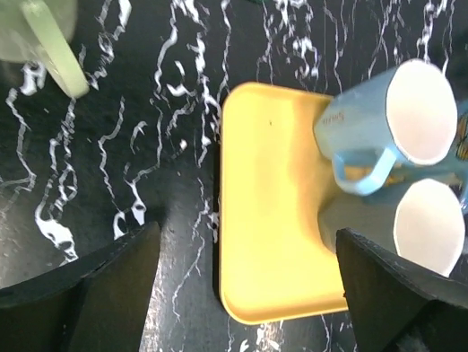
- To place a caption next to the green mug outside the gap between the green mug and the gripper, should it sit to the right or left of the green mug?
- left
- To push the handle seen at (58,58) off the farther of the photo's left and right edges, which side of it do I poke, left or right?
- left
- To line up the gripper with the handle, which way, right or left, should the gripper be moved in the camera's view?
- left
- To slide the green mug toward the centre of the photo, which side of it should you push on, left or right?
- left
